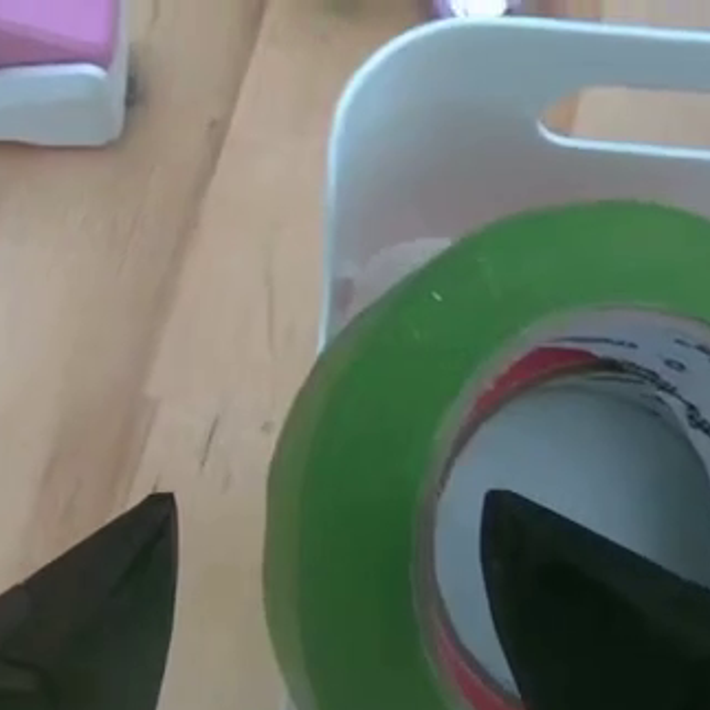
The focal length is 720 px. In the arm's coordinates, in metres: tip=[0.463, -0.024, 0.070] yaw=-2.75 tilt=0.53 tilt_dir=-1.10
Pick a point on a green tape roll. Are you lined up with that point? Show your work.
Green tape roll: at (341, 506)
Spot straight below the gripper: (338, 521)
Error right in the picture ~ 0.000 m
Error up in the picture ~ 0.002 m
Picture right, in the arm's axes = (cos(yaw), sin(yaw)) = (cos(-2.75), sin(-2.75)) = (-0.924, -0.382)
Picture up, in the arm's axes = (-sin(yaw), cos(yaw)) = (0.382, -0.924)
Move = error right * picture right + error up * picture up = 0.000 * (-0.924, -0.382) + 0.002 * (0.382, -0.924) = (0.001, -0.002) m
New position = tip + move = (0.463, -0.024) + (0.001, -0.002) = (0.464, -0.026) m
Length of the move = sqrt(0.001**2 + (-0.002)**2) = 0.002 m
Lined up (within 0.02 m)? 0.002 < 0.02, so yes
